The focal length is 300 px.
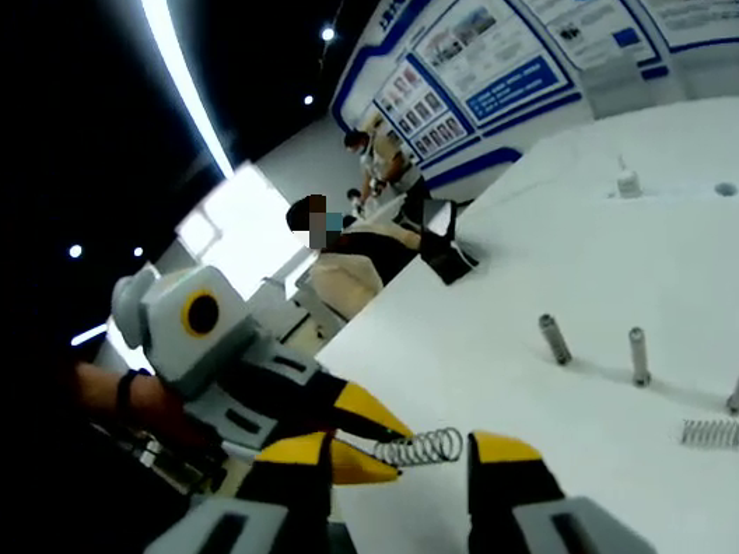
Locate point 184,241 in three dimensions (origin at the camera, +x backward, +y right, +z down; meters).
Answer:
(-3.815, -2.827, -0.581)

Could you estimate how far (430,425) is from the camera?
27.7 centimetres

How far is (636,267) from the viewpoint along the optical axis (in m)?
0.220

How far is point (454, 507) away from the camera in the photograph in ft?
0.585

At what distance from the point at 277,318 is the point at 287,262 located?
2.829 feet

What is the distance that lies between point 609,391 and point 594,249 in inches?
8.23

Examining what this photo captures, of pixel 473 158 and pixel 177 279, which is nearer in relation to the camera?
pixel 177 279

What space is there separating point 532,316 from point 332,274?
814 millimetres

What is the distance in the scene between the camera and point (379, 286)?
1028 millimetres

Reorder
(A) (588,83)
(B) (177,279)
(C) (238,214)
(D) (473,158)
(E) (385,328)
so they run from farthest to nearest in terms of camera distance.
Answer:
(C) (238,214)
(D) (473,158)
(A) (588,83)
(E) (385,328)
(B) (177,279)

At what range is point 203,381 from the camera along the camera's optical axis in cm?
15.2

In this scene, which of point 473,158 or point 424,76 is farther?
point 473,158

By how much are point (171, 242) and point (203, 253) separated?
61.0 cm

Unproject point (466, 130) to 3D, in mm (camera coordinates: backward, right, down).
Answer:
(-2575, 930, -1486)

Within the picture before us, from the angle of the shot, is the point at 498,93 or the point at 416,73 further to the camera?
the point at 416,73

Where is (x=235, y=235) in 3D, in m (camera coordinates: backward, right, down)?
(-4.056, -2.002, -0.634)

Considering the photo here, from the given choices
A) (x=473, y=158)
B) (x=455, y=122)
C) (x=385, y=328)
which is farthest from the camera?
(x=473, y=158)

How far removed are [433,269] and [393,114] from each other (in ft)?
10.779

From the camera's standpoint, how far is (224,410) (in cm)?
14.2

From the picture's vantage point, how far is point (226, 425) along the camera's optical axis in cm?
13.3

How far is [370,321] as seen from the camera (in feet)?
2.075

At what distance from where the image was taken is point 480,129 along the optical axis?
2.421m

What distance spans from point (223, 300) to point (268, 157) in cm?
464.8
